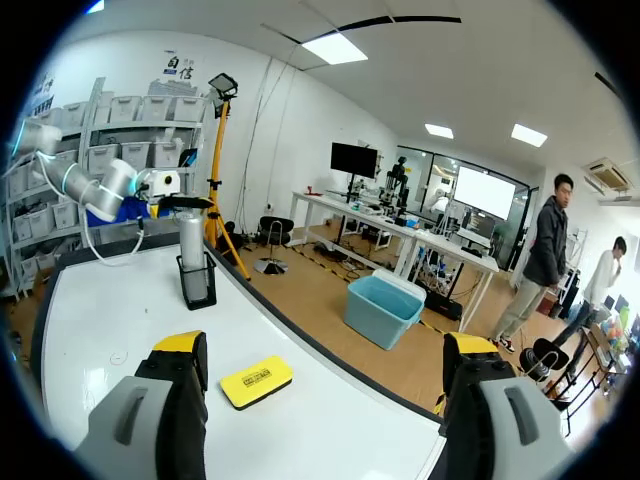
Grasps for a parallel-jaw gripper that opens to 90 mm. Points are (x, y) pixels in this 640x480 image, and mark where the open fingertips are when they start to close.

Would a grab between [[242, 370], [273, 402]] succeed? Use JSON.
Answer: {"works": true}

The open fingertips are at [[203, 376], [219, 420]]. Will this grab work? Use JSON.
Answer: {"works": false, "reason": "misses"}

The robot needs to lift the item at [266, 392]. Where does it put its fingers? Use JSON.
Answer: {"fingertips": [[243, 367], [269, 406]]}

